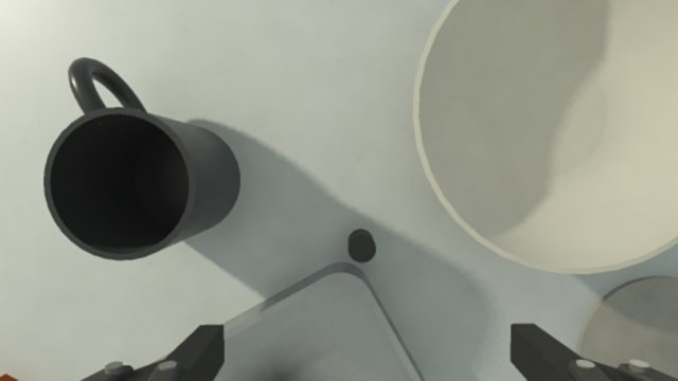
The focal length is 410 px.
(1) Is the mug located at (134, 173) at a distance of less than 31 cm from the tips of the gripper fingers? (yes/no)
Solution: Yes
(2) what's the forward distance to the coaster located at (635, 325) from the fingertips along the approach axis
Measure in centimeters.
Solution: That'd be 9.8 cm.
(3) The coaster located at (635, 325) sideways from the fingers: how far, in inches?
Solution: Estimate: 6.7 in to the right.
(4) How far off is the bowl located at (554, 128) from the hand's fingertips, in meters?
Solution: About 0.178 m from the bowl located at (554, 128).
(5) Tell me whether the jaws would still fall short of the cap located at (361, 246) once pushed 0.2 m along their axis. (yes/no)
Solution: No
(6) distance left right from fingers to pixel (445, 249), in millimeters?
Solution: It comes to 56 mm to the right.
